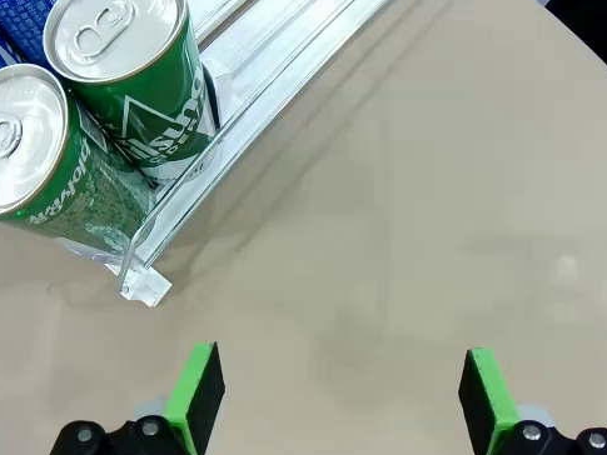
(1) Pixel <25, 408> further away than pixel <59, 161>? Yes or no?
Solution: yes
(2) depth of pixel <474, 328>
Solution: I'd estimate 26.8 cm.
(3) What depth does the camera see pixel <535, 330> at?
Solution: Around 27.0 cm.
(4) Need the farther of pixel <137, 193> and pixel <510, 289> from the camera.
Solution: Pixel <510, 289> sits farther back.
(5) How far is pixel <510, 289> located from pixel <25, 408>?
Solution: My estimate is 32.9 cm.
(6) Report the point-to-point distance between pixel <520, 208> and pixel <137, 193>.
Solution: Around 24.0 cm.
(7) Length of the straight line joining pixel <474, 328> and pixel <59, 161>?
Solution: They're about 24.8 cm apart.
